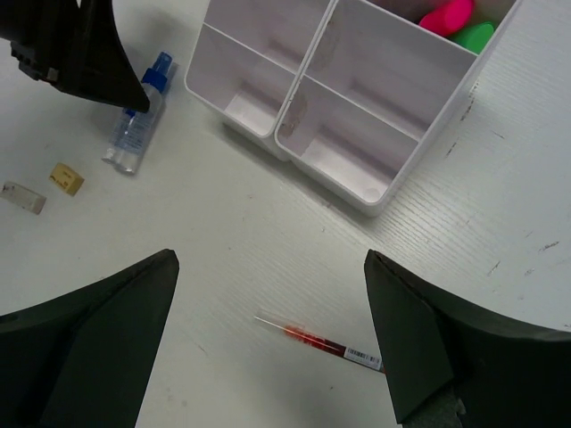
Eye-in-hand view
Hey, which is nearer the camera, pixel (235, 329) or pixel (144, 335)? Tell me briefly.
That would be pixel (144, 335).
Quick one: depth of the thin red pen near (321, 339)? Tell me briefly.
Roughly 11.8 inches.
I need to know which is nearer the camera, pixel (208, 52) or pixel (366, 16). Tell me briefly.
Going with pixel (366, 16).
